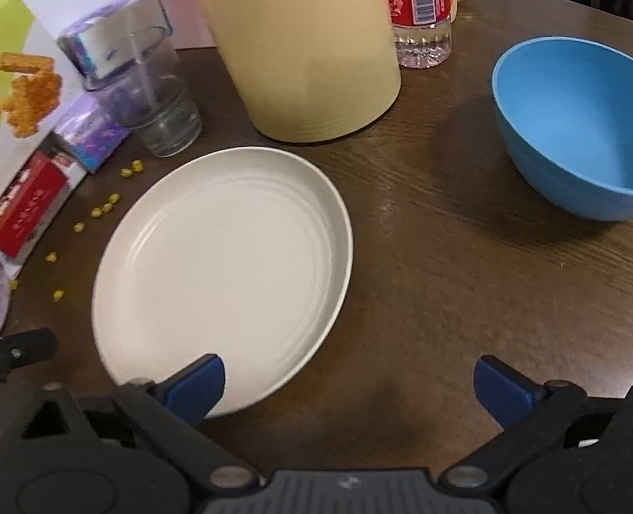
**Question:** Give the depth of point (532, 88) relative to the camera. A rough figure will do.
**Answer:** ~25 cm.

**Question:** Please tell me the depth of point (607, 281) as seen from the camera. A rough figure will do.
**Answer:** ~21 cm.

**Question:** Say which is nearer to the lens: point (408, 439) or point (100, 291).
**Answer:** Point (408, 439).

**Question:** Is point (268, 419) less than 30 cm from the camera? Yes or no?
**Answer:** Yes.

